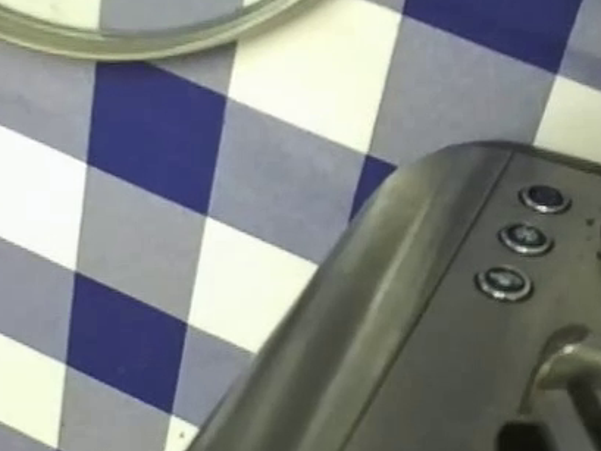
Can you measure the point at (63, 269) to the point at (38, 50)?
A: 29cm B: 8cm C: 15cm D: 4cm
B: 8cm
The point at (440, 434) or the point at (313, 184), farther from camera?
A: the point at (313, 184) B: the point at (440, 434)
A: the point at (313, 184)
Looking at this photo, what's the depth of the point at (97, 49)?
A: 17cm B: 33cm
B: 33cm
how far is it the point at (487, 360) to the point at (440, 434)
A: 1cm B: 5cm C: 2cm
C: 2cm
What depth would a depth sensor at the camera report for the point at (498, 112)?
A: 29cm B: 17cm
A: 29cm
For this image, is the point at (63, 269) less than 28cm away from the camera?
A: No B: Yes
A: No
How far off is the point at (313, 184) from the point at (97, 49)?
A: 3cm B: 2cm C: 7cm D: 5cm
C: 7cm
